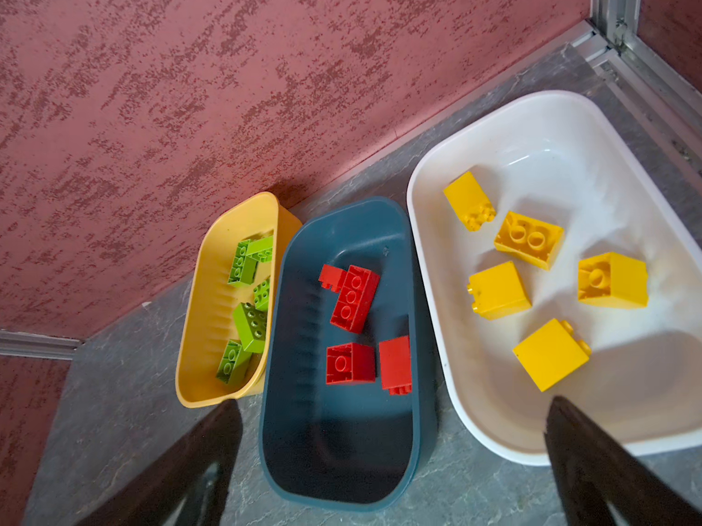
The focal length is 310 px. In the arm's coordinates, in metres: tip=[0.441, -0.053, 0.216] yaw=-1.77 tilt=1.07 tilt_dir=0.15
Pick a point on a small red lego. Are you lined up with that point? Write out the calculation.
Small red lego: at (349, 359)
Going straight down, the gripper lands at: (511, 420)
Error right in the picture: about -0.135 m
Error up in the picture: about 0.048 m
Picture right, in the arm's axes = (cos(yaw), sin(yaw)) = (cos(-1.77), sin(-1.77)) = (-0.198, -0.980)
Picture up, in the arm's axes = (-sin(yaw), cos(yaw)) = (0.980, -0.198)
Move = error right * picture right + error up * picture up = -0.135 * (-0.198, -0.980) + 0.048 * (0.980, -0.198) = (0.074, 0.123) m
New position = tip + move = (0.441, -0.053) + (0.074, 0.123) = (0.515, 0.070) m
Length of the move = sqrt(0.074^2 + 0.123^2) = 0.144 m
Lined up (within 0.02 m)? 0.144 >= 0.02, so no
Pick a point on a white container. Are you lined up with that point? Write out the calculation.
White container: at (666, 384)
Going straight down, the gripper lands at: (511, 420)
Error right in the picture: about 0.099 m
Error up in the picture: about 0.019 m
Picture right, in the arm's axes = (cos(yaw), sin(yaw)) = (cos(-1.77), sin(-1.77)) = (-0.198, -0.980)
Picture up, in the arm's axes = (-sin(yaw), cos(yaw)) = (0.980, -0.198)
Move = error right * picture right + error up * picture up = 0.099 * (-0.198, -0.980) + 0.019 * (0.980, -0.198) = (-0.001, -0.101) m
New position = tip + move = (0.441, -0.053) + (-0.001, -0.101) = (0.440, -0.154) m
Length of the move = sqrt((-0.001)^2 + (-0.101)^2) = 0.101 m
Lined up (within 0.02 m)? 0.101 >= 0.02, so no
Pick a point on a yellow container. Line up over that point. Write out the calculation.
Yellow container: at (257, 217)
Going straight down, the gripper lands at: (511, 420)
Error right in the picture: about -0.314 m
Error up in the picture: about 0.252 m
Picture right, in the arm's axes = (cos(yaw), sin(yaw)) = (cos(-1.77), sin(-1.77)) = (-0.198, -0.980)
Picture up, in the arm's axes = (-sin(yaw), cos(yaw)) = (0.980, -0.198)
Move = error right * picture right + error up * picture up = -0.314 * (-0.198, -0.980) + 0.252 * (0.980, -0.198) = (0.309, 0.258) m
New position = tip + move = (0.441, -0.053) + (0.309, 0.258) = (0.750, 0.205) m
Length of the move = sqrt(0.309^2 + 0.258^2) = 0.403 m
Already lined up (within 0.02 m)? 0.403 >= 0.02, so no
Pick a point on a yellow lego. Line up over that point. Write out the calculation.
Yellow lego: at (613, 277)
Going straight down, the gripper lands at: (511, 420)
Error right in the picture: about 0.088 m
Error up in the picture: about 0.082 m
Picture right, in the arm's axes = (cos(yaw), sin(yaw)) = (cos(-1.77), sin(-1.77)) = (-0.198, -0.980)
Picture up, in the arm's axes = (-sin(yaw), cos(yaw)) = (0.980, -0.198)
Move = error right * picture right + error up * picture up = 0.088 * (-0.198, -0.980) + 0.082 * (0.980, -0.198) = (0.063, -0.102) m
New position = tip + move = (0.441, -0.053) + (0.063, -0.102) = (0.504, -0.155) m
Length of the move = sqrt(0.063^2 + (-0.102)^2) = 0.120 m
Already lined up (within 0.02 m)? 0.120 >= 0.02, so no
